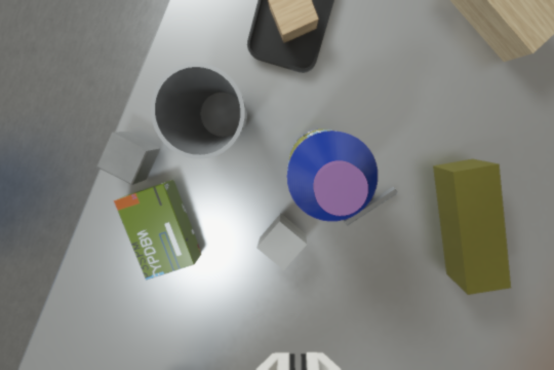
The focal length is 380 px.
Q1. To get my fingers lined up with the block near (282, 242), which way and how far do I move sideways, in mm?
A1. left by 11

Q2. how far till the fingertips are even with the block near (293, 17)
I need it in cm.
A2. 23.6

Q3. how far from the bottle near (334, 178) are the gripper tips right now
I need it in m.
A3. 0.117

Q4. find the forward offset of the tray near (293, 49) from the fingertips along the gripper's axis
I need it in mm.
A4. 269

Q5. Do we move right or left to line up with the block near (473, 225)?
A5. right

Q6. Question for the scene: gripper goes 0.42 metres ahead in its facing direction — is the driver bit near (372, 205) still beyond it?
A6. Nope

